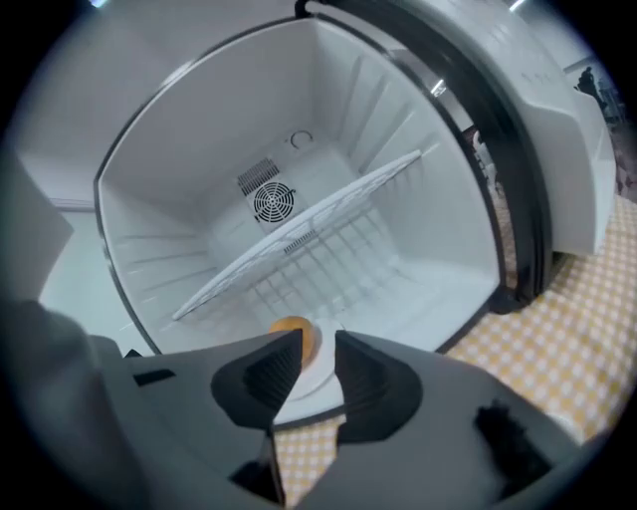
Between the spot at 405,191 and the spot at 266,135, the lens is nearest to the spot at 405,191.
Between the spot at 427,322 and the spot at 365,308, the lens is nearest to the spot at 427,322.
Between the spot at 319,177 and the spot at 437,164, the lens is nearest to the spot at 437,164.
